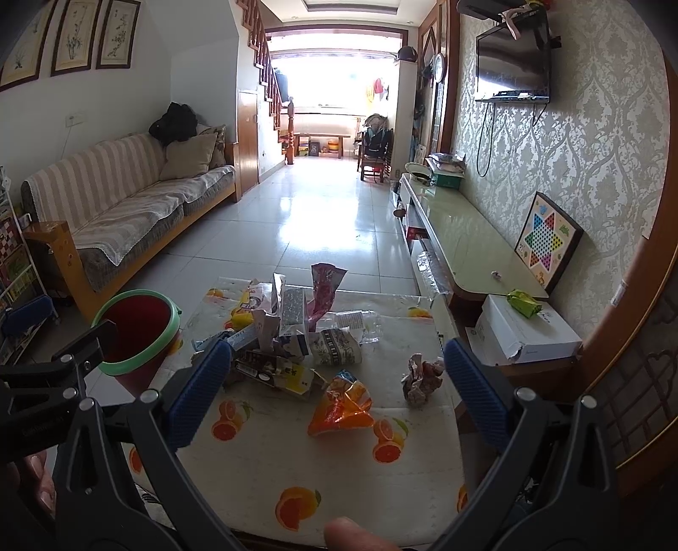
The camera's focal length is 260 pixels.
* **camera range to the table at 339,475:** 10.8 inches
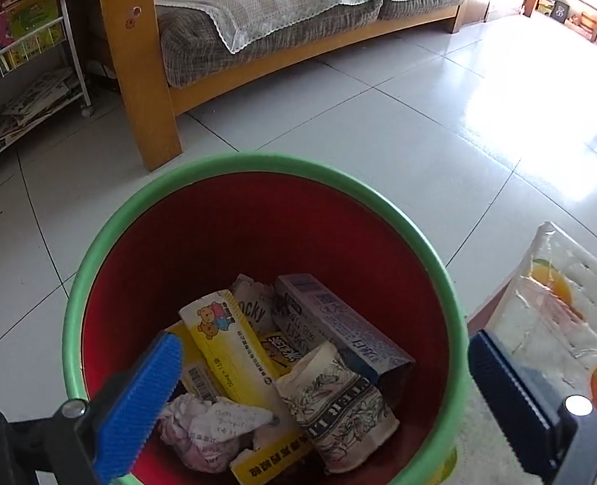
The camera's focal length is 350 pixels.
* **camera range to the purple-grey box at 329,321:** 10.2 inches
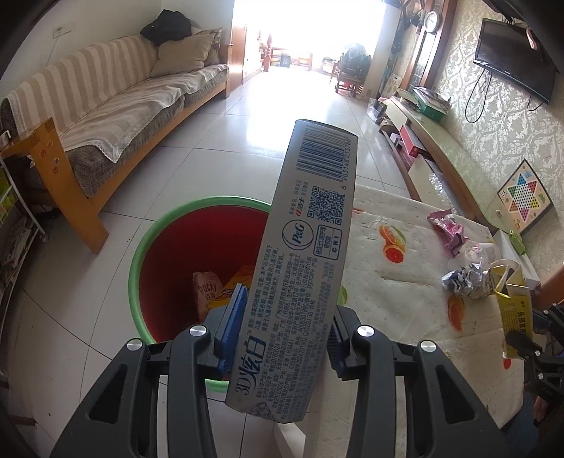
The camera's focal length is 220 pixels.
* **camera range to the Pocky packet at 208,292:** 13.3 inches
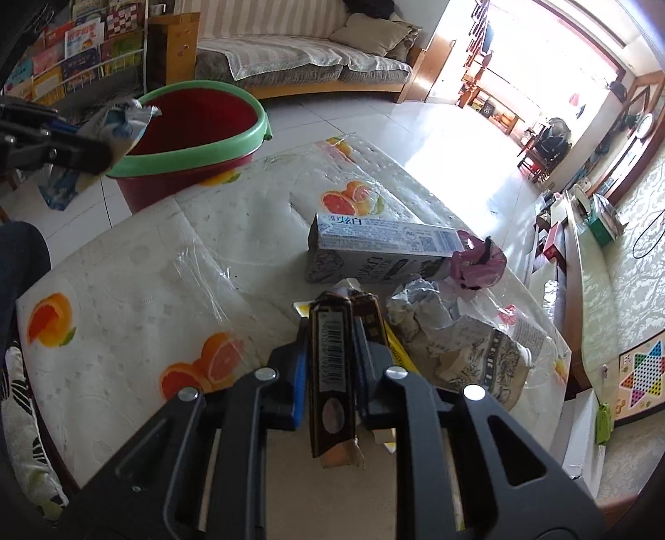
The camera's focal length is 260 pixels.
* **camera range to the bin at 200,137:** 15.2 inches
